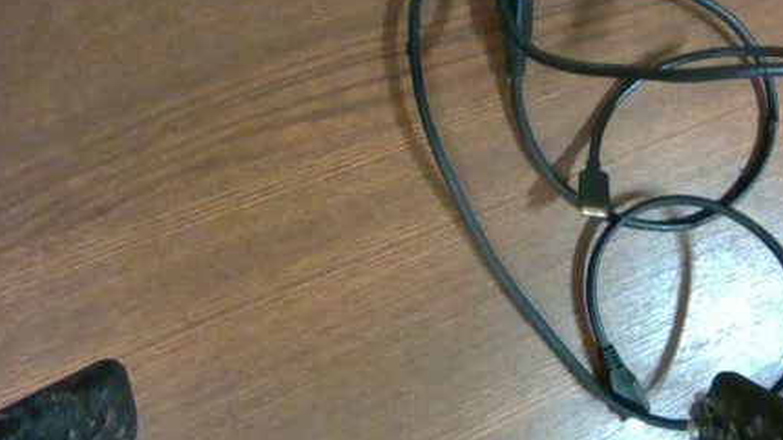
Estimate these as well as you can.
* **the small plug seen at x=594, y=178 separation from fingertips:** 24.5cm.
